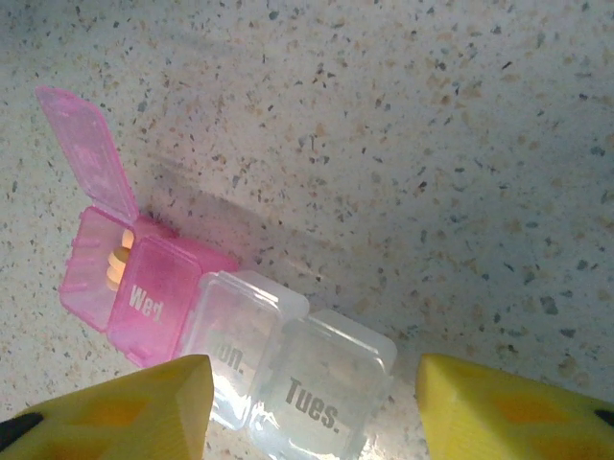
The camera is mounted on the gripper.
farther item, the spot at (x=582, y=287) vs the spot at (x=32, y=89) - The spot at (x=32, y=89)
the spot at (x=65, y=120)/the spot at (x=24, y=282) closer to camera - The spot at (x=65, y=120)
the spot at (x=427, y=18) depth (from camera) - 107 millimetres
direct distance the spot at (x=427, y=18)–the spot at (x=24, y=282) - 200 millimetres
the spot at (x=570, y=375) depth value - 93 millimetres
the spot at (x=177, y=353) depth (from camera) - 112 millimetres
